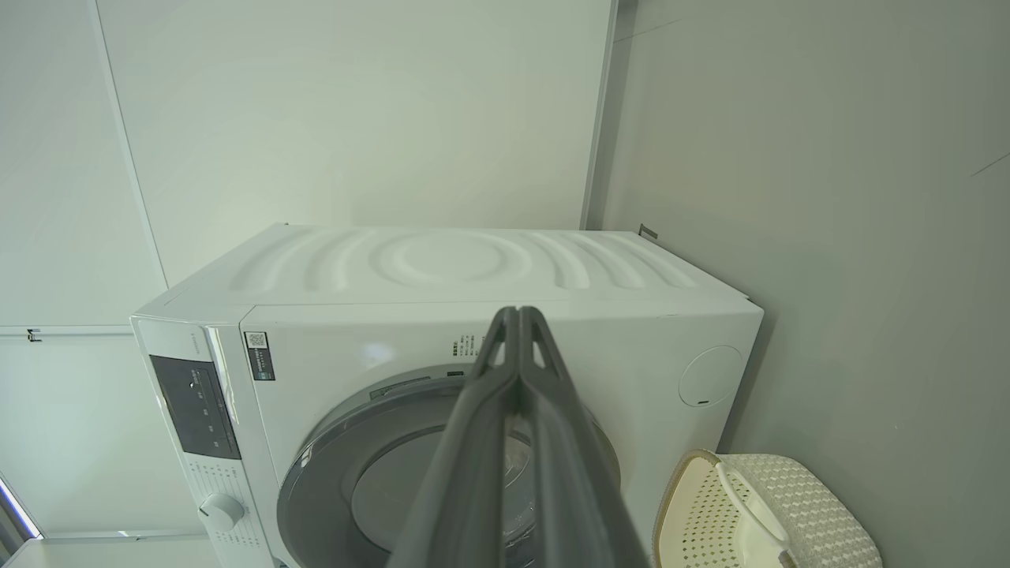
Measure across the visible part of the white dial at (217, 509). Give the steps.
Actual size ≈ 5.6 cm
Opposite edges: (205, 499), (235, 523)
Size in pixels = sqrt((235 - 205)^2 + (523 - 499)^2) = 38 px
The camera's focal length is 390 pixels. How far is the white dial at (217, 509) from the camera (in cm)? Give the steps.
Depth = focal length * actual size / size in pixels = 390 * 5.6 / 38 = 57.5 cm
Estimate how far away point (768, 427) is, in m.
0.56
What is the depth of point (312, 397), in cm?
48.9
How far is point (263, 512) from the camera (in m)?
0.57
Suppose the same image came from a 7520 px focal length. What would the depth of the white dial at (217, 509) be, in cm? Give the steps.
Depth = focal length * actual size / size in pixels = 7520 * 5.6 / 38 = 1108.2 cm
